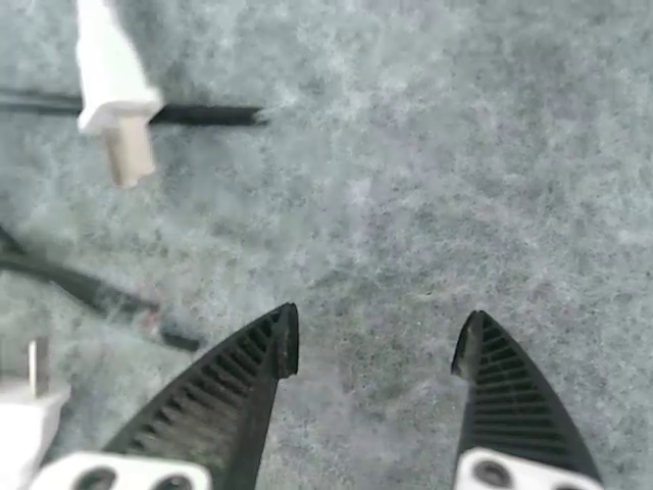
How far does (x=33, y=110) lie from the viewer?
12.3 centimetres

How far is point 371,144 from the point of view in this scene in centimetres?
14.5

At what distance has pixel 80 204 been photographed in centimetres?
13.1

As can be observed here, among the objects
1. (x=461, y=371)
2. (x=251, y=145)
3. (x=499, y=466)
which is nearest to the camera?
(x=499, y=466)

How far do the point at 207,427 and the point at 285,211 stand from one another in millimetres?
70

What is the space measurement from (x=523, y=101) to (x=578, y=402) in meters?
0.103

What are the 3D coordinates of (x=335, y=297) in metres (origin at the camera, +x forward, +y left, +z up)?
(0.146, 0.000, -0.016)

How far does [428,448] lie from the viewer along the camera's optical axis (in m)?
0.153

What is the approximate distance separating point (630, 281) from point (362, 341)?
9.5cm

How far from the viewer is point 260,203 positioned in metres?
0.139

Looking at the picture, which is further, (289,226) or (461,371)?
(289,226)

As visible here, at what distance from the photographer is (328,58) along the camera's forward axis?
5.58 inches

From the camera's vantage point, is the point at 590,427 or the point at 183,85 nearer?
the point at 183,85

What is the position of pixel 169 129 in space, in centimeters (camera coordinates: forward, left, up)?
(13.3, 4.8, 3.4)

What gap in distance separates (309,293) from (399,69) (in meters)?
0.076

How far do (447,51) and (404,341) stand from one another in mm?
94

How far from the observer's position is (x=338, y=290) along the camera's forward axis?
0.478 feet

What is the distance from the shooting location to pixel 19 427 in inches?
4.94

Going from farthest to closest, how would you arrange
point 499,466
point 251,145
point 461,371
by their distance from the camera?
point 251,145, point 461,371, point 499,466

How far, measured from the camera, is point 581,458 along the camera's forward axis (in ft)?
0.260

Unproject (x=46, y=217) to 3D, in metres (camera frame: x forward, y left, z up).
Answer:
(0.132, 0.083, 0.008)

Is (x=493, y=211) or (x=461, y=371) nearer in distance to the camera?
(x=461, y=371)

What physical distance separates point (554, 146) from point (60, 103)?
14.9 cm
